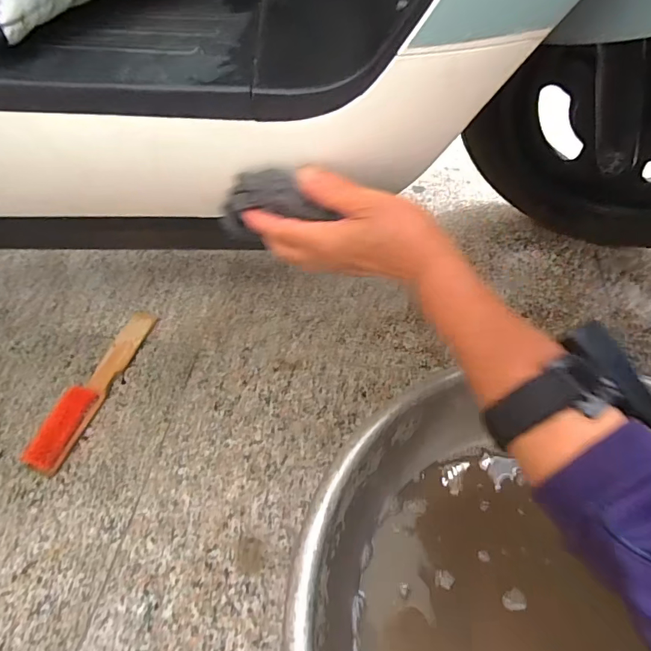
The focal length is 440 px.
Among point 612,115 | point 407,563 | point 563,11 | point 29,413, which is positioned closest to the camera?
point 563,11

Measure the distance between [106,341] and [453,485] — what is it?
446 millimetres

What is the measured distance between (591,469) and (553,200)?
0.47 metres

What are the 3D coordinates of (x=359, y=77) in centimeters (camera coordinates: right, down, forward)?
(2.0, -14.8, 26.4)

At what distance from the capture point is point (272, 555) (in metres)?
0.41

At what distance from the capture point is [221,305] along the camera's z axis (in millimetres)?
588

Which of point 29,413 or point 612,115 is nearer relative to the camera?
point 612,115

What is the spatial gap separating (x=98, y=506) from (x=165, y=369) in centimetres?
16.1

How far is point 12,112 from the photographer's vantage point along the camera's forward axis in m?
0.27

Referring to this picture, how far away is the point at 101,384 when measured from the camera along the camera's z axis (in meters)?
0.51

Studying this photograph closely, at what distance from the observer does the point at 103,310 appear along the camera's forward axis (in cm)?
59.4

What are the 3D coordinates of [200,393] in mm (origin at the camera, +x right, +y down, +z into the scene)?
(-144, 79, 510)

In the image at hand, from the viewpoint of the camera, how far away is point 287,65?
1.257 feet

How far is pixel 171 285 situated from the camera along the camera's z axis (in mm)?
617

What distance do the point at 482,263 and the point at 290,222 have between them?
0.38m

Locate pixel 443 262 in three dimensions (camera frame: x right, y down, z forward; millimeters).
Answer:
(74, -39, 276)

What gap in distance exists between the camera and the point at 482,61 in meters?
0.27

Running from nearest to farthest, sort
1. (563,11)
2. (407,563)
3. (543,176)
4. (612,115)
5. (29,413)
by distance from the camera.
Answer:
(563,11) < (407,563) < (612,115) < (29,413) < (543,176)

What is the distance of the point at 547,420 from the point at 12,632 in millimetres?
464

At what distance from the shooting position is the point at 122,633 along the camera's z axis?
1.232 feet

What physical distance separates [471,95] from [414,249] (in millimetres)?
107

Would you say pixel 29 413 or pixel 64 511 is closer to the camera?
pixel 64 511

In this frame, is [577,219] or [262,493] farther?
[577,219]
